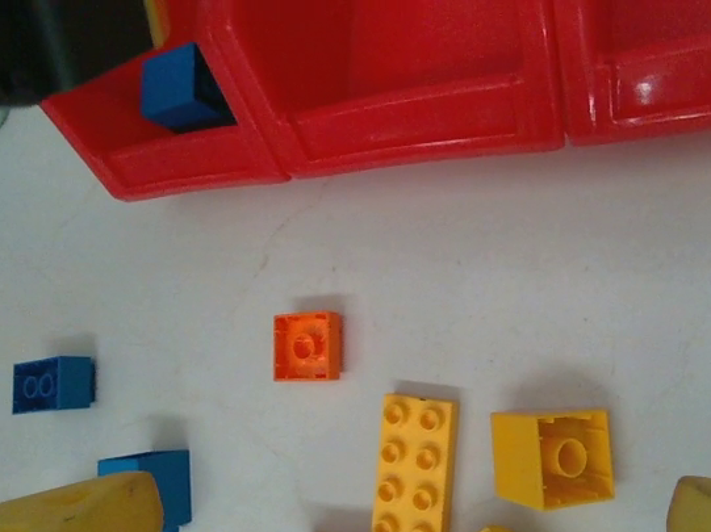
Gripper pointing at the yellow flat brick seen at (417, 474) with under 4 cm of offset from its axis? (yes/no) no
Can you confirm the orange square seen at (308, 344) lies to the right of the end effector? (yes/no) no
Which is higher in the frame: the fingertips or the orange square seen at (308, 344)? the orange square seen at (308, 344)
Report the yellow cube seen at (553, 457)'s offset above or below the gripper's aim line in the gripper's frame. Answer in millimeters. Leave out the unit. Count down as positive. 49
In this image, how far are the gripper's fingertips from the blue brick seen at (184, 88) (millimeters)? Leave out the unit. 250
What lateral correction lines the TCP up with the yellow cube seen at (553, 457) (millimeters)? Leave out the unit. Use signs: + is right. 48
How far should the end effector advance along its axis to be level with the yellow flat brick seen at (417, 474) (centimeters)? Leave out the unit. 9.0
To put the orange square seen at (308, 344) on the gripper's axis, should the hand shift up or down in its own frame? down
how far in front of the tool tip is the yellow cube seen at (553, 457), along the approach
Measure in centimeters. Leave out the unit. 6.6
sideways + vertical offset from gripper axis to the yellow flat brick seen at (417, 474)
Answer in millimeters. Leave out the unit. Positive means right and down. [2, 81]
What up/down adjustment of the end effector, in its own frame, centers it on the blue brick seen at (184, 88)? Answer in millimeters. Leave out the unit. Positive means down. -58
